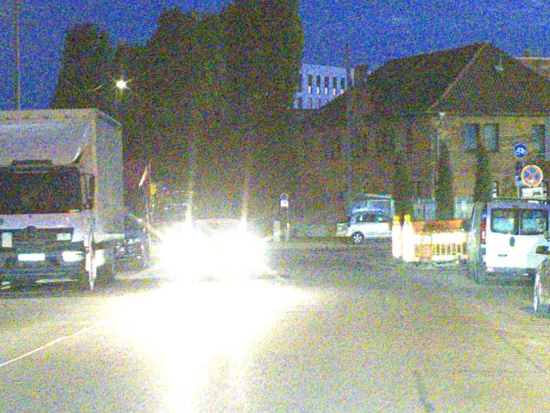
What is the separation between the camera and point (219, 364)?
22518 millimetres

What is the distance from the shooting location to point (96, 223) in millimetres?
48042

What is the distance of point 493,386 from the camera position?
20172 mm

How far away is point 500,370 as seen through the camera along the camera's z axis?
2234 cm

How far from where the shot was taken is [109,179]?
4944 centimetres

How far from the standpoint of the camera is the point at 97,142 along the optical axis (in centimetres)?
4881

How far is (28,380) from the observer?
68.2ft

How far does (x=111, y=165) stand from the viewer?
49700mm

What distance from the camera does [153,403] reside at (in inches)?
713
